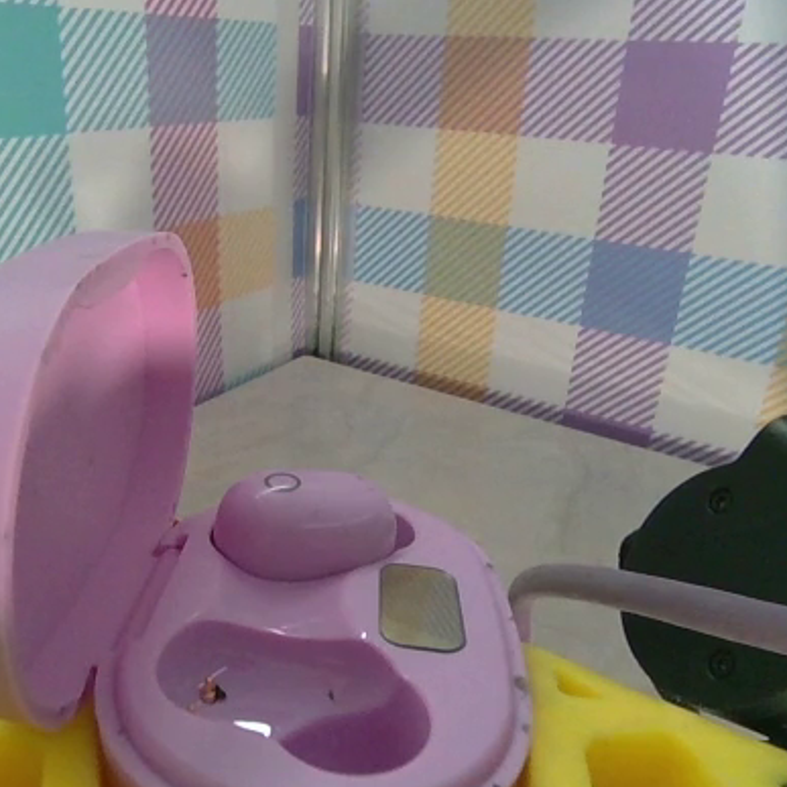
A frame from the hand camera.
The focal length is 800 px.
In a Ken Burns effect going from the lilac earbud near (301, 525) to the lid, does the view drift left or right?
left
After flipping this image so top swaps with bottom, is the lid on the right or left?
left
